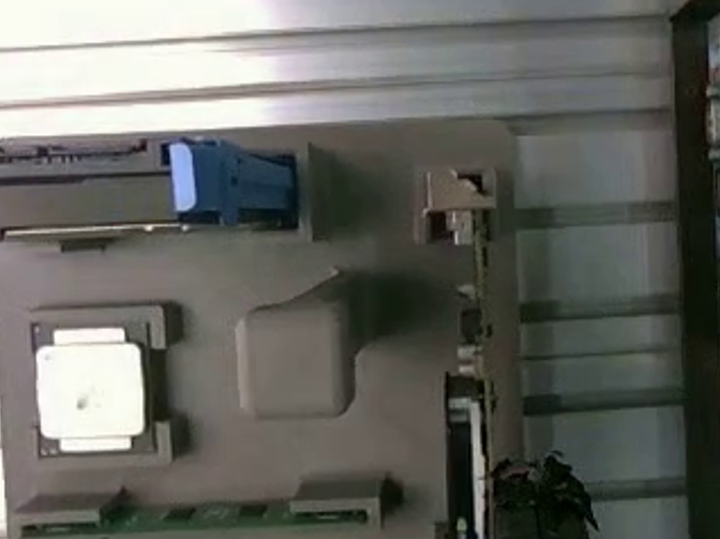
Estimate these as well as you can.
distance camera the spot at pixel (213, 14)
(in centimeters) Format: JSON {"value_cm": 38}
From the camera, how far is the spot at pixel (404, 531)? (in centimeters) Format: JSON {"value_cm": 38}
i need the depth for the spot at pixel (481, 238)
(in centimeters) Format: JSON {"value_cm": 29}
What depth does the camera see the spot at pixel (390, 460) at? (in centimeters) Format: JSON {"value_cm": 38}
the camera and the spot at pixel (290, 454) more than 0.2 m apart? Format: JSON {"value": true}
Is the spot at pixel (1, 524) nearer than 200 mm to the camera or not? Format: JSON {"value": false}
